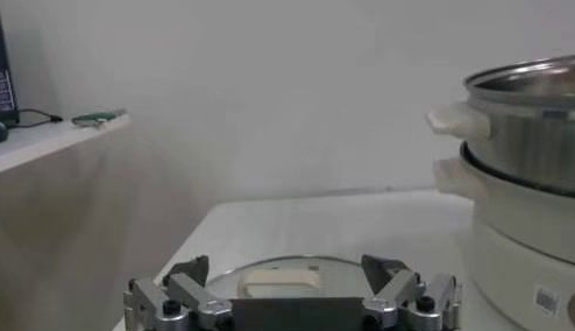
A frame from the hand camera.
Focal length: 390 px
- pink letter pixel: No pink letter visible.
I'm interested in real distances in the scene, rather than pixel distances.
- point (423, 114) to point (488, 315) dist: 15.1 inches.
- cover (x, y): (288, 275)
